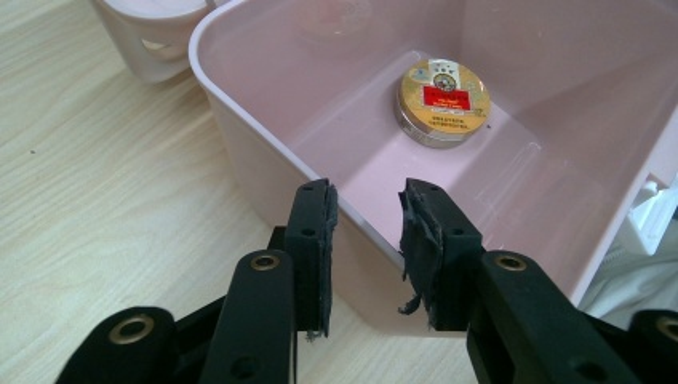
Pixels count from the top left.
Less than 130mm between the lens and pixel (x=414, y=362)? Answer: No
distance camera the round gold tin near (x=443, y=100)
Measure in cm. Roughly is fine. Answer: The depth is 26cm.
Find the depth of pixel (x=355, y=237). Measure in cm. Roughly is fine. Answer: I'd estimate 10cm.
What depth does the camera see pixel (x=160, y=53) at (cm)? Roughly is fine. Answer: 23cm.
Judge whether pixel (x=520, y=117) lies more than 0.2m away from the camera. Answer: Yes
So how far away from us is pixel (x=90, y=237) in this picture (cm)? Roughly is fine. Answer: Approximately 21cm.
